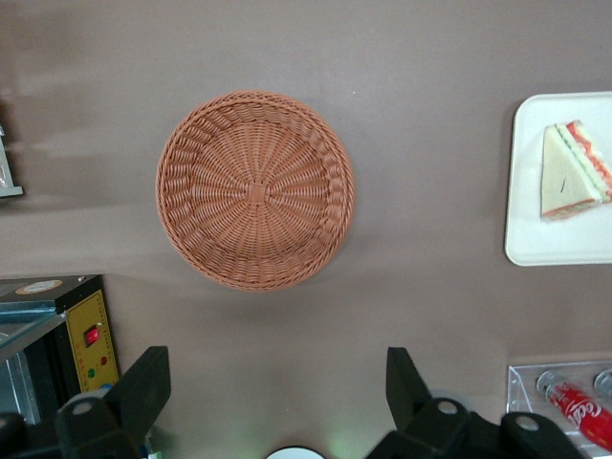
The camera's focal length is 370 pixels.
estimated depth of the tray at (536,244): 24 in
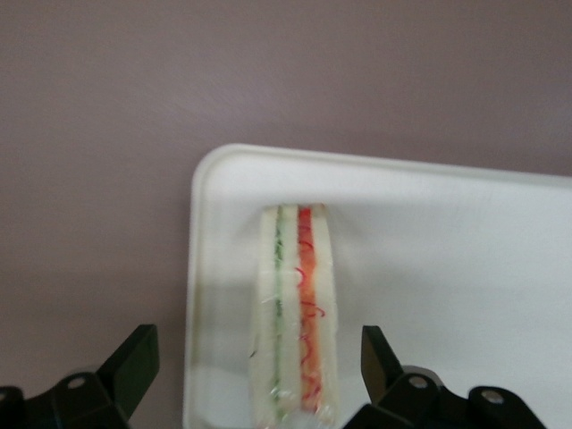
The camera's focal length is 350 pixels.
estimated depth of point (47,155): 10 in
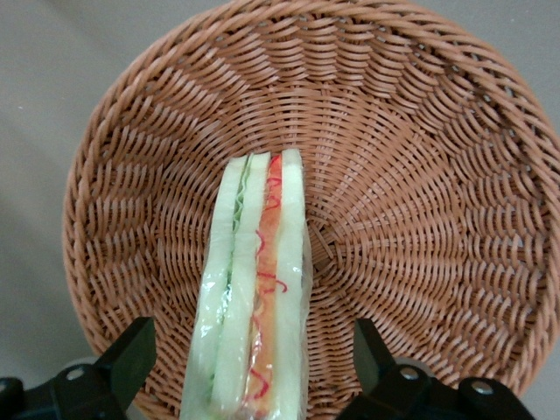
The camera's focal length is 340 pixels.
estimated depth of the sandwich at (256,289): 6 in
